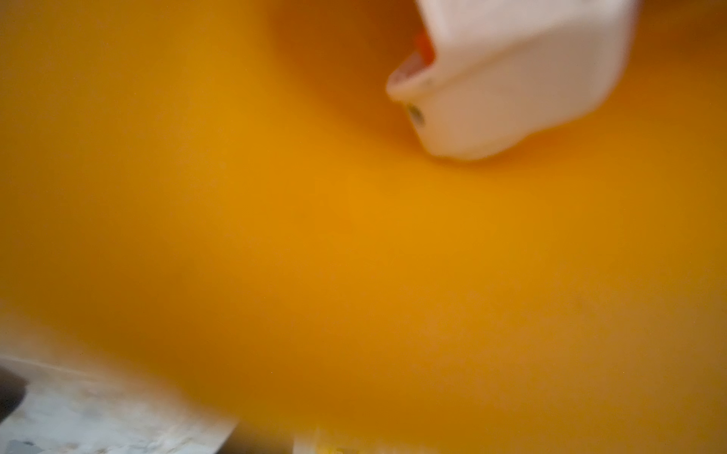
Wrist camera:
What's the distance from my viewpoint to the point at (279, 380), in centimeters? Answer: Maybe 9.0 cm.
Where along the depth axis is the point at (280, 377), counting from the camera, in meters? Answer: I'd estimate 0.090 m.
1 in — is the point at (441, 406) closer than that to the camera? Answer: No.
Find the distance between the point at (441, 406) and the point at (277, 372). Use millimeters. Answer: I'd say 55 mm.
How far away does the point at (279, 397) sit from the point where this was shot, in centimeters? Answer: Roughly 7.8 cm.
